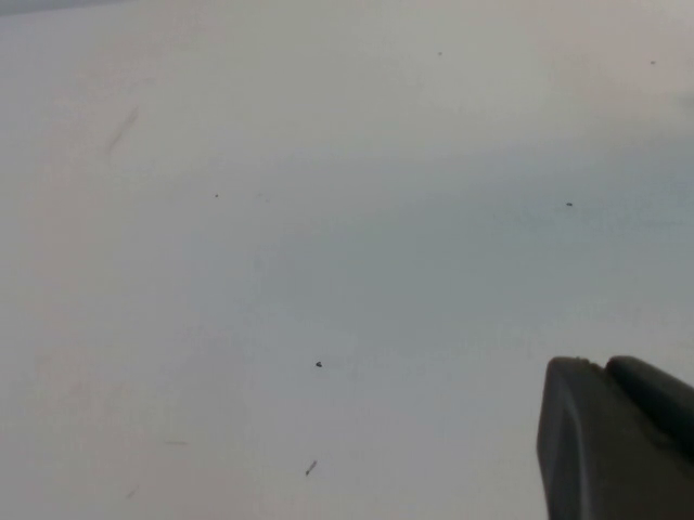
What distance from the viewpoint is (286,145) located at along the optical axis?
0.403 meters

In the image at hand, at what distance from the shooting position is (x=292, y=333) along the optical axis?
11.80 inches

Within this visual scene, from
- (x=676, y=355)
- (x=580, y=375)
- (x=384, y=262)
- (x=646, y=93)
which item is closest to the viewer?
(x=580, y=375)

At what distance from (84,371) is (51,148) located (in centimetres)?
19.4

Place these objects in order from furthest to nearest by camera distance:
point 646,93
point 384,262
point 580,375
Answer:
point 646,93 → point 384,262 → point 580,375

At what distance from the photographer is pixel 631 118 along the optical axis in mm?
381

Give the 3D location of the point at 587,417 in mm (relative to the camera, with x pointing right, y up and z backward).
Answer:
(33, -20, -90)

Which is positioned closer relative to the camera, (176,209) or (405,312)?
(405,312)

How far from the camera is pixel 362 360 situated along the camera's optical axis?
28.3 centimetres

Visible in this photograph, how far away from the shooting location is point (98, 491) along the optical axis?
25.5 centimetres

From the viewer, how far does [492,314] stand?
29.1 cm

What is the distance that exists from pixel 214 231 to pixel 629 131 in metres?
0.239

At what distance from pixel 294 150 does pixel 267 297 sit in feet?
0.387

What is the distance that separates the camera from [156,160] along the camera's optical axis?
1.339 ft

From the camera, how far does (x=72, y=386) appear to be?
29.6cm

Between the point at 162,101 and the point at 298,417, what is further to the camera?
the point at 162,101

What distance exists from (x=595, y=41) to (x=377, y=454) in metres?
0.339

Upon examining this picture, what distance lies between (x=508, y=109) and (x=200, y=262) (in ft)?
0.681

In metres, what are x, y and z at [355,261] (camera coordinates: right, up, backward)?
(0.006, 0.004, -0.328)

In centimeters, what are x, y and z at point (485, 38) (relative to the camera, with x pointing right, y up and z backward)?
(10.0, 16.3, -46.5)

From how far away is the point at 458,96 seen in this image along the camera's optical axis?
41.8cm

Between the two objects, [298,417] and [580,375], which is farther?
[298,417]

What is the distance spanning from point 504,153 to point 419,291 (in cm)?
11.5
